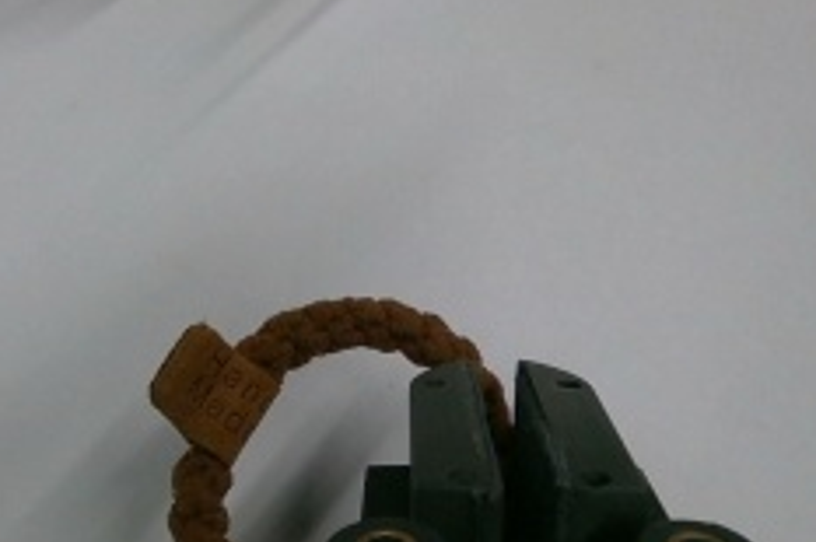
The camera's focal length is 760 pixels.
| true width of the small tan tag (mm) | 14 |
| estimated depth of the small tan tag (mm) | 95 |
